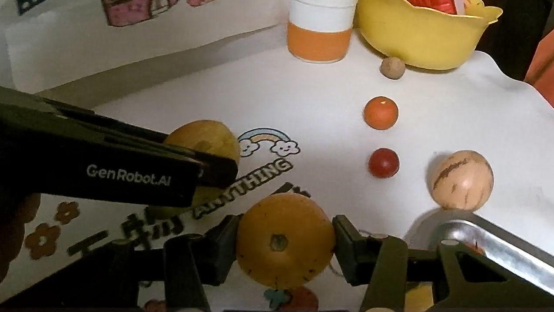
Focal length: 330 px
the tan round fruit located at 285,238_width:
1.7 inches.
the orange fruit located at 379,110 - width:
1.3 inches.
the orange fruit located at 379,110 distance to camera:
11.3 inches.
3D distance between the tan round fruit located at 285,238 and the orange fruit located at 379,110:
7.7 inches.
